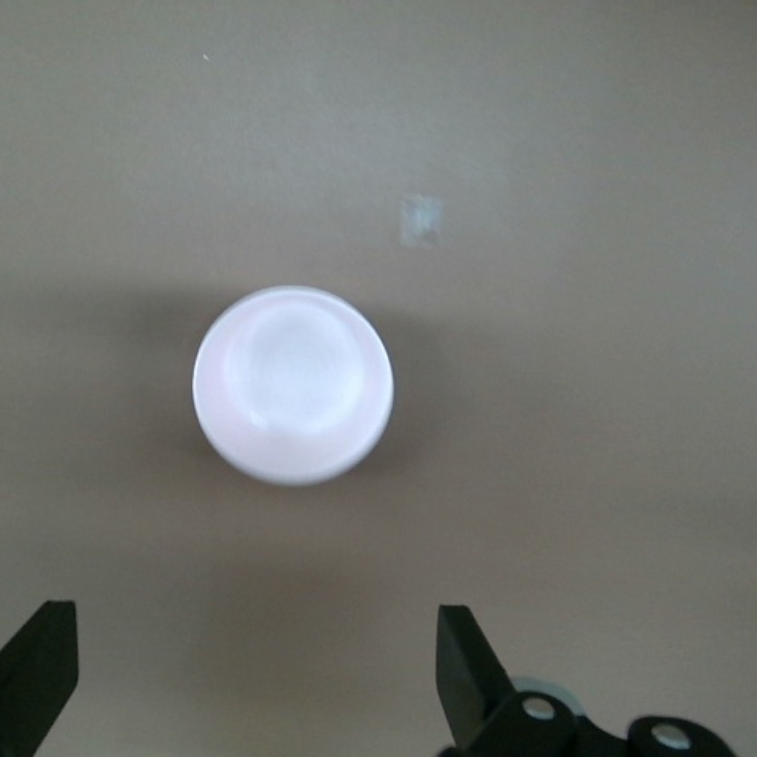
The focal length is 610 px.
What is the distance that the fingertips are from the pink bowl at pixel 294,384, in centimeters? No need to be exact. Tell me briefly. The separation between the fingertips and the pink bowl at pixel 294,384 measures 24 cm.
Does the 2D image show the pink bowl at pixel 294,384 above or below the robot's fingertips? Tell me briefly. In the 2D image, the pink bowl at pixel 294,384 is above the robot's fingertips.
